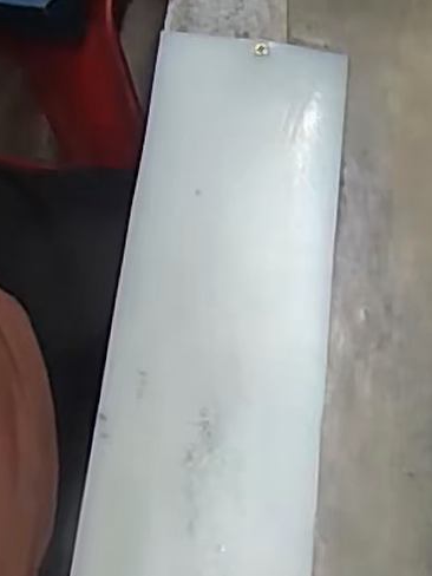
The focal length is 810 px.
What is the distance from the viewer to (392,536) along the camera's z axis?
355 millimetres

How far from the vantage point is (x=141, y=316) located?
35.9 cm

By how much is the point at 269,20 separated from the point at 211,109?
6.2 centimetres

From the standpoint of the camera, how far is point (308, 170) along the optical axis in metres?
0.374

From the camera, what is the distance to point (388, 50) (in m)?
0.393

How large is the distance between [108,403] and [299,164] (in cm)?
13.5

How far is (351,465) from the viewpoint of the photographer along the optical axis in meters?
0.359

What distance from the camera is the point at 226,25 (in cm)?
39.5

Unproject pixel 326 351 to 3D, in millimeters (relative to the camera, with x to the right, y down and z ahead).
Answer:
(47, 26, 365)

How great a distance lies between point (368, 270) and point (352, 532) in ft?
0.359

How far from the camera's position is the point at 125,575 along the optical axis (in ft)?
1.123

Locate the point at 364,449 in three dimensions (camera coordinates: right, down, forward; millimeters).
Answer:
(62, 65, 361)

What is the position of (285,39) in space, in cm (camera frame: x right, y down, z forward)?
(3.5, -12.3, 39.2)

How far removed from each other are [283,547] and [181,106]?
19.3cm

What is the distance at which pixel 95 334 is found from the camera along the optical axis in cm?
43.4

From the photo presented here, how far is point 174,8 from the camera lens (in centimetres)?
39.4

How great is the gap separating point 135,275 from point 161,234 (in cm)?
2.2

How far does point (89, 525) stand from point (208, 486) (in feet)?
0.164
